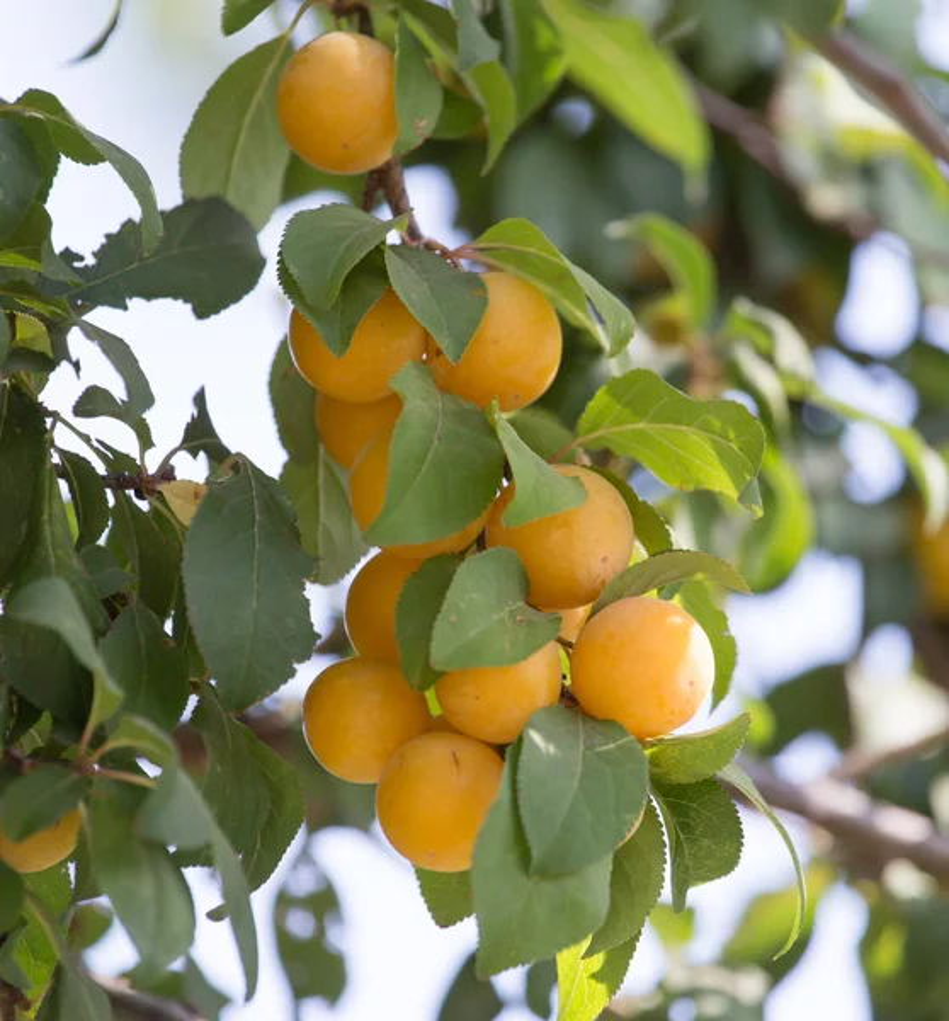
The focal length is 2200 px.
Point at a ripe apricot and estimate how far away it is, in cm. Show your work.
Location: (570, 543)
Endpoints: (524, 565), (628, 514)
Span in the image = √((628 − 524)² + (565 − 514)²) = 116 px
True span ≈ 2.5 cm
Distance = focal length × true span / span in the image = 2200 × 2.5 / 116 = 47.4 cm
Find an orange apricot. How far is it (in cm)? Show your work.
Location: (643, 666)
Endpoints: (570, 657), (713, 674)
Span in the image = √((713 − 570)² + (674 − 657)²) = 144 px
True span ≈ 3.0 cm
Distance = focal length × true span / span in the image = 2200 × 3.0 / 144 = 45.8 cm
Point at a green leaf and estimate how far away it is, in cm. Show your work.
Location: (247, 586)
Endpoints: (240, 456), (254, 701)
Span in the image = √((254 − 240)² + (701 − 456)²) = 245 px
True span ≈ 5.3 cm
Distance = focal length × true span / span in the image = 2200 × 5.3 / 245 = 47.6 cm
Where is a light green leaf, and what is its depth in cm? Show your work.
Location: (577, 788)
Endpoints: (568, 872), (584, 715)
Span in the image = √((584 − 568)² + (872 − 715)²) = 158 px
True span ≈ 3.1 cm
Distance = focal length × true span / span in the image = 2200 × 3.1 / 158 = 43.2 cm
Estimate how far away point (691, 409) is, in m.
0.516
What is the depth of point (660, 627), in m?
0.464
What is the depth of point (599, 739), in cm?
45.4
